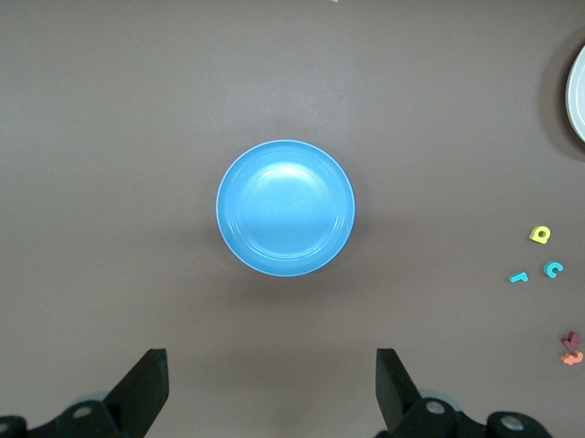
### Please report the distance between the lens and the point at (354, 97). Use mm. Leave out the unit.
501

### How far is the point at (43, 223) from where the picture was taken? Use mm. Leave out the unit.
528

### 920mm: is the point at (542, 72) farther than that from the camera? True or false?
False

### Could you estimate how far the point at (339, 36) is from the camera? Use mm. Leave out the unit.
486

